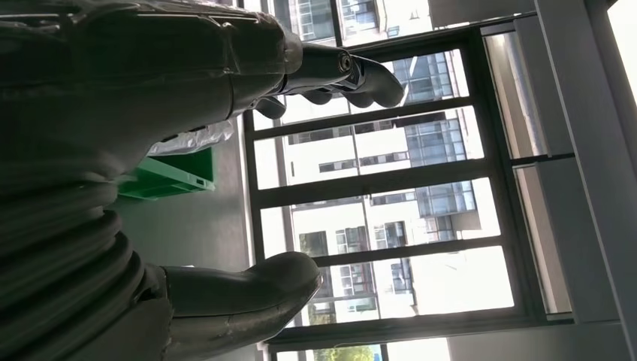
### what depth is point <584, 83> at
Approximately 168.4 cm.

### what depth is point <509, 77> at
Approximately 207.5 cm.

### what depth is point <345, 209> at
Approximately 223.2 cm.

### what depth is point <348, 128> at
Approximately 233.2 cm.

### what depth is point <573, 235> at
Approximately 175.4 cm.

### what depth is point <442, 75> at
Approximately 221.8 cm.

